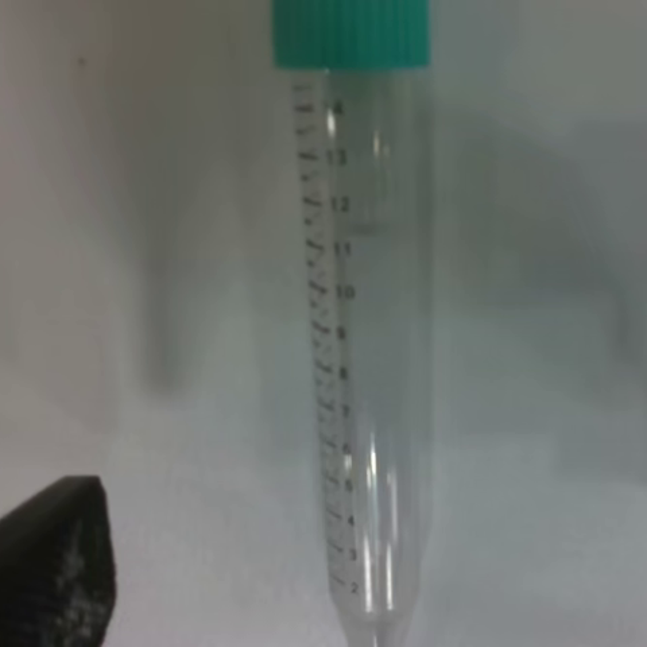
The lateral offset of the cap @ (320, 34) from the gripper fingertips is 1.2cm left.
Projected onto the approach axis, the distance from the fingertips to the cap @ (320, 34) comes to 1.7cm.
